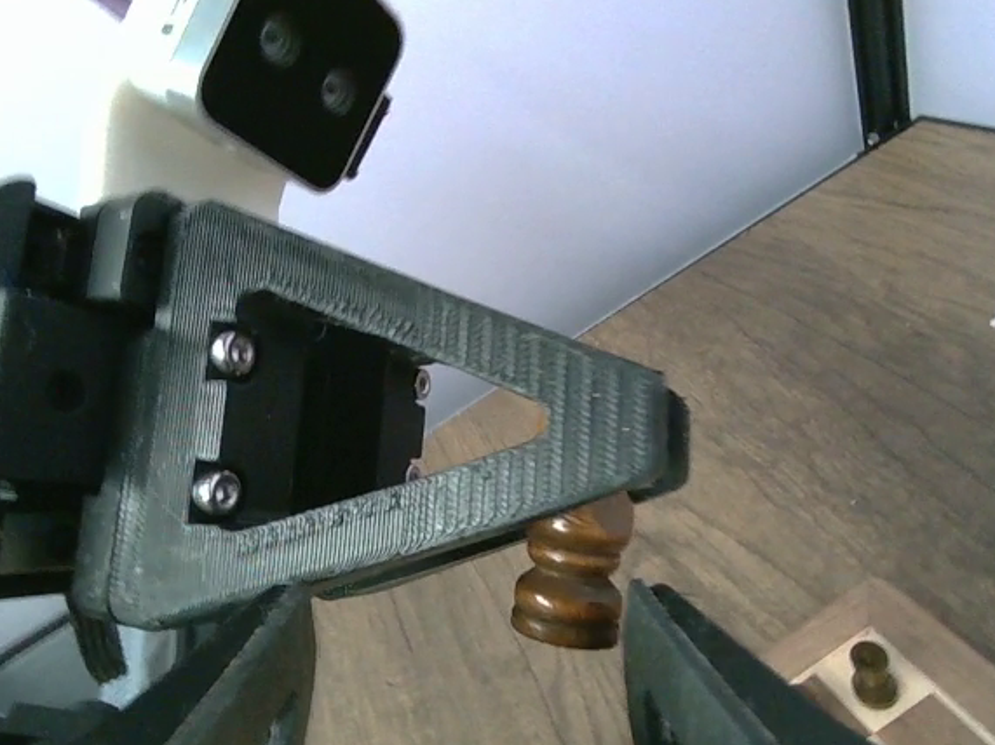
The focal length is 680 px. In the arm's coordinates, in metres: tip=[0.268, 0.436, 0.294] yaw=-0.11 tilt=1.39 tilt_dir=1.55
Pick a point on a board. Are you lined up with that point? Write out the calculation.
Board: at (950, 726)
Going straight down, the gripper lands: below the image
Offset right in the image ≈ 0.095 m
Offset up in the image ≈ 0.078 m
Image right, in the arm's axes = (cos(yaw), sin(yaw)) = (cos(-0.11), sin(-0.11)) = (0.994, -0.110)
Image up, in the arm's axes = (-sin(yaw), cos(yaw)) = (0.110, 0.994)
Move = offset right * image right + offset up * image up = 0.095 * (0.994, -0.110) + 0.078 * (0.110, 0.994) = (0.103, 0.067) m
Goal = tip + move = (0.268, 0.436) + (0.103, 0.067) = (0.371, 0.503) m
Length of the move = sqrt(0.103^2 + 0.067^2) = 0.123 m
Lined up (within 0.02 m)? 0.123 >= 0.02, so no
